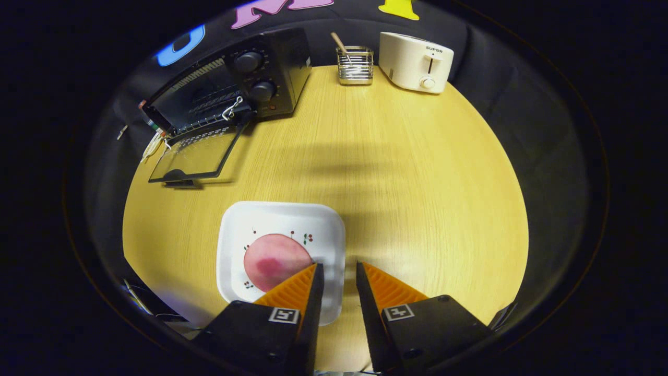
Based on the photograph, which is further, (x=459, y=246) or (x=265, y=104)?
(x=265, y=104)

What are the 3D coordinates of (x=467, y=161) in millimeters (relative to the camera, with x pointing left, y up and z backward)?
(-210, 54, -211)

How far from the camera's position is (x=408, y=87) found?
28.2cm

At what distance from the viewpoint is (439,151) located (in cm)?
22.0

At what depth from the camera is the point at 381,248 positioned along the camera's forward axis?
16.8 centimetres

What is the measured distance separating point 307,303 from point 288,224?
11.4cm

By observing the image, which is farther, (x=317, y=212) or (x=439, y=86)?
(x=439, y=86)

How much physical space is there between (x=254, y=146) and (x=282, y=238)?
17.7 centimetres

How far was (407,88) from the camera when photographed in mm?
286

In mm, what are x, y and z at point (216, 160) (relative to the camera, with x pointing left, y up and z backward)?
(218, 61, -237)

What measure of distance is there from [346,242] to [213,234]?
19.1 centimetres

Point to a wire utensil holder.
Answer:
(355, 65)

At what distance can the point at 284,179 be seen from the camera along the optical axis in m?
0.212

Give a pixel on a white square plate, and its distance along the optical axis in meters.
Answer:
(281, 219), 0.184 meters

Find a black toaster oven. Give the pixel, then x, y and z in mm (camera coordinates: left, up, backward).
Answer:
[245, 79], at (135, 184, -158)

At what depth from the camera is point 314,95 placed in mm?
293

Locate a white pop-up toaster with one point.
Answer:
[416,61]

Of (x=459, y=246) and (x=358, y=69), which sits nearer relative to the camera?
(x=459, y=246)

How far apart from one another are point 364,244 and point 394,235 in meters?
0.036

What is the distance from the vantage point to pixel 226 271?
148 mm

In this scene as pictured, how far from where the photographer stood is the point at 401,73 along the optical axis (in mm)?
250
